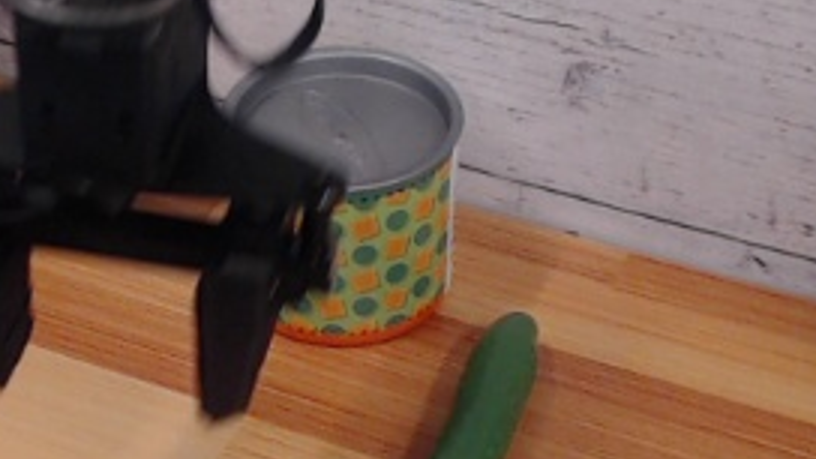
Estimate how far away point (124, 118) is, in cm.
36.2
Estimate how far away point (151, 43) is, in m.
0.35
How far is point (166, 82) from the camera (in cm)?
36.6
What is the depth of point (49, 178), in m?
0.38
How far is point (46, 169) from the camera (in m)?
0.38
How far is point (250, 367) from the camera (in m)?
0.40
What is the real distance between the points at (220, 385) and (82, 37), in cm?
8.9
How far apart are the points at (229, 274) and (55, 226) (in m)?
0.04
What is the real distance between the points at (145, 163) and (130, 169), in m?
0.004
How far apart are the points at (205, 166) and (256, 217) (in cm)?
1.6
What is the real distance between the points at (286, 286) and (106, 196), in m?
0.04
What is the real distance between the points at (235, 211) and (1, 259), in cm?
5.8
